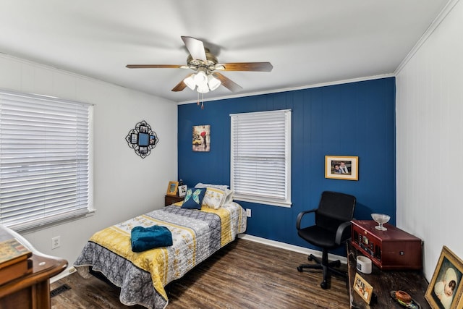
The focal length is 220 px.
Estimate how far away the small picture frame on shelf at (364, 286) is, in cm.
152.1
